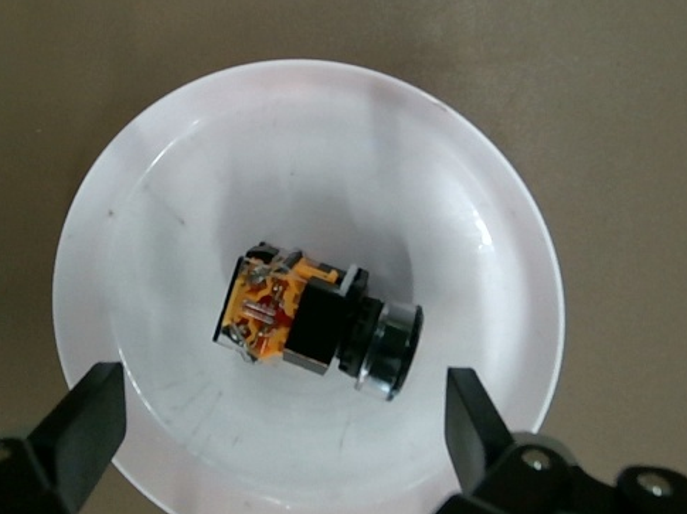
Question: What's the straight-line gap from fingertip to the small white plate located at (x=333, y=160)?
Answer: I'd put it at 3.1 inches.

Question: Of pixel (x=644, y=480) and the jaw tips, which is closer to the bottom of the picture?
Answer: Pixel (x=644, y=480) is nearer the bottom of the picture than the jaw tips.

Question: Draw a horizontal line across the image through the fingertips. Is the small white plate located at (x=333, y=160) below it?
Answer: No.

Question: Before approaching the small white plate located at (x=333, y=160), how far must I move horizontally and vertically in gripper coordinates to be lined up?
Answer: You'd move 0.5 inches right and 2.4 inches up.

